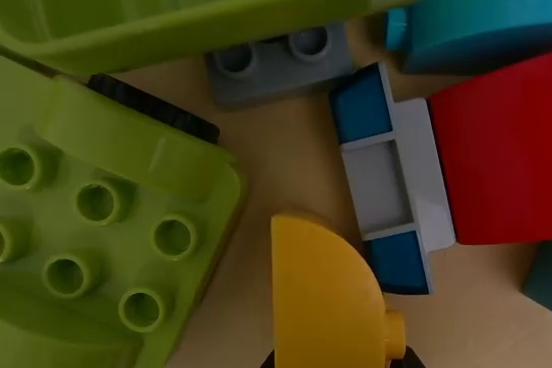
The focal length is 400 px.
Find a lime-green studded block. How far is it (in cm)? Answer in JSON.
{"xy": [118, 203], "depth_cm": 7.6}
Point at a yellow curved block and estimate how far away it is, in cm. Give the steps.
Location: (338, 338)
Opposite edges: (274, 341), (403, 337)
Apparent size = sqrt((403 - 274)**2 + (341 - 337)**2) = 129 px
Actual size ~ 2.3 cm
Distance from the camera = focal length * actual size / apparent size = 400 * 2.3 / 129 = 7.1 cm
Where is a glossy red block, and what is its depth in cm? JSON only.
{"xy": [539, 135], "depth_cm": 7.1}
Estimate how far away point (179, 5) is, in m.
0.077
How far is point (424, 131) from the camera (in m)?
0.082
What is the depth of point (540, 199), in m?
0.072
